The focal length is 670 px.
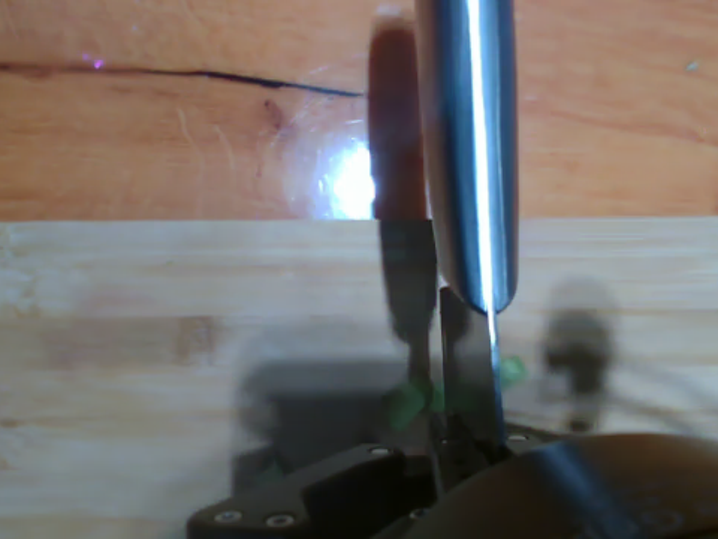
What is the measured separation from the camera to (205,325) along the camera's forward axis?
0.254 m

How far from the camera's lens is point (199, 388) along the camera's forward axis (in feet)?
0.835

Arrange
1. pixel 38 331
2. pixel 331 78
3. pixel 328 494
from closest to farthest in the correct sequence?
pixel 328 494 → pixel 38 331 → pixel 331 78

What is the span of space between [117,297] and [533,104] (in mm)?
180

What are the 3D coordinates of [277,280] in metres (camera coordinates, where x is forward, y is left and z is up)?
(0.255, 0.031, -0.004)

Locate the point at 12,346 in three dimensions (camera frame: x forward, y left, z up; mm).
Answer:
(252, 130, -29)

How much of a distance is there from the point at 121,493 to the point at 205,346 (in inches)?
2.51

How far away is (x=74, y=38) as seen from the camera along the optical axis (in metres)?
0.268

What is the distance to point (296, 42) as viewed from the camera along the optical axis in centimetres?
27.2

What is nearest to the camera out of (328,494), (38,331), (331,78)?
(328,494)

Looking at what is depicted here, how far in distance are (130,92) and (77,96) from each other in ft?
0.070

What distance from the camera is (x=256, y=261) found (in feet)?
0.834

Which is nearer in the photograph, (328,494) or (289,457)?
(328,494)

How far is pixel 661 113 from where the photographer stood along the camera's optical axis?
0.278 meters

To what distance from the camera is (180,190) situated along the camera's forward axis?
27.0cm

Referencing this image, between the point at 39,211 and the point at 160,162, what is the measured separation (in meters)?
0.052

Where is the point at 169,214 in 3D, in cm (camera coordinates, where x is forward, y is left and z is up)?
(27.0, 7.6, 2.2)

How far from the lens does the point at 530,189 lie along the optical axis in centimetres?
27.6

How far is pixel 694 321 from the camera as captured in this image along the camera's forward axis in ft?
0.859

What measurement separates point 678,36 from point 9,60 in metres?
0.268

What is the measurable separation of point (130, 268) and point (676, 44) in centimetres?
23.4

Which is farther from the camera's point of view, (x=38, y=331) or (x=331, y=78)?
(x=331, y=78)

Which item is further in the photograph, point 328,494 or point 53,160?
point 53,160
